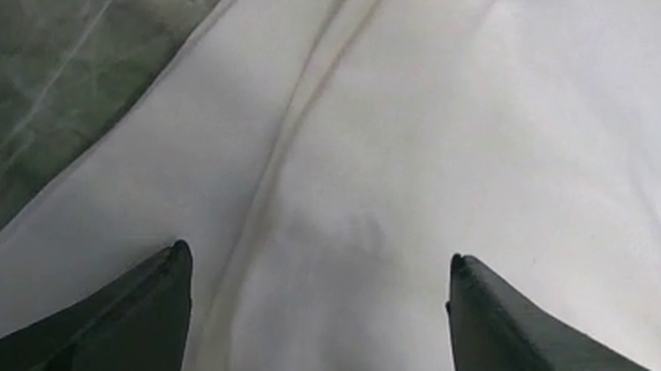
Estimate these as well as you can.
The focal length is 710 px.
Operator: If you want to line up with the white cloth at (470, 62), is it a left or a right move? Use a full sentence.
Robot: The side of the gripper that the white cloth is on is the right.
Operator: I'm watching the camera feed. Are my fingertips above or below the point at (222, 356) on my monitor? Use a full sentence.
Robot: The fingertips appear above the point at (222, 356) in the picture.
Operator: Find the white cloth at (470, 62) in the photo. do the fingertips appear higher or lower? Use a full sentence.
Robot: The fingertips are lower in the photo.
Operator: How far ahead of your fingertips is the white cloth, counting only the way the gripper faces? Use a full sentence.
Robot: The fingertips would draw level with the white cloth after a forward move of 62 millimeters.
